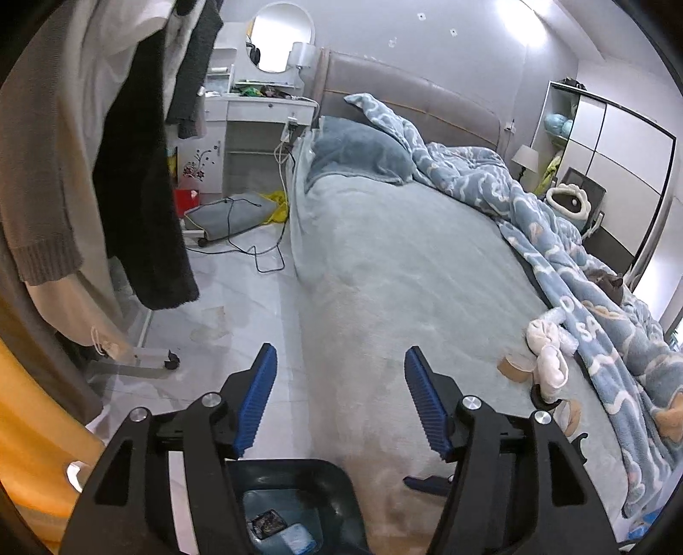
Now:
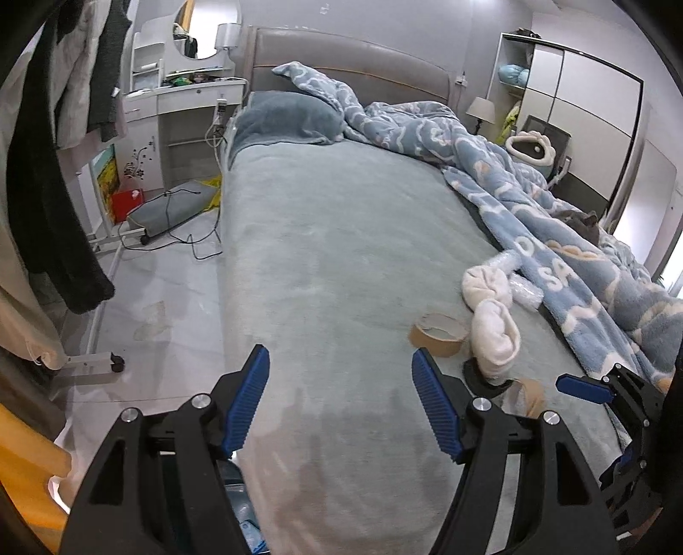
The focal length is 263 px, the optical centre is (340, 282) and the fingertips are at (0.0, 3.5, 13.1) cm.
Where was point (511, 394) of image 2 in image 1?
[558, 410]
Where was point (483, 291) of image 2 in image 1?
[543, 339]
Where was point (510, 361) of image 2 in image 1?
[561, 387]
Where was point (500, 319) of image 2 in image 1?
[556, 358]
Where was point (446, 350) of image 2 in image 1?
[522, 378]
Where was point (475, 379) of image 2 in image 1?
[536, 399]
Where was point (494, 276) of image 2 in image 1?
[550, 328]
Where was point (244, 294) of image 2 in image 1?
[374, 324]
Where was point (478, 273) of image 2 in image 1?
[539, 325]
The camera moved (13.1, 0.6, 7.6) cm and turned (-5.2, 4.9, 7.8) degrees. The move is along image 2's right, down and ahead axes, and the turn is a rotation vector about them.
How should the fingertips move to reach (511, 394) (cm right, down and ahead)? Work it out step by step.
Same point in image 1: (558, 410)
Lens distortion: too large to triangulate
Depth ≈ 18.5 cm
Right of the camera ≈ 15.6 cm
Down from the camera ≈ 10.1 cm
From the fingertips = (right, down, depth) − fingertips = (15.6, 10.1, 18.5) − (0.0, 3.5, 13.1) = (15.6, 6.6, 5.4) cm
Between the fingers? no
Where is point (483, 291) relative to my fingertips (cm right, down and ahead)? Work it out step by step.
Same point in image 1: (543, 339)
Lens distortion: too large to triangulate
Depth ≈ 26.6 cm
Right of the camera ≈ 16.3 cm
Down from the camera ≈ 1.0 cm
From the fingertips = (right, down, depth) − fingertips = (16.3, 1.0, 26.6) − (0.0, 3.5, 13.1) = (16.3, -2.5, 13.5) cm
Between the fingers? no
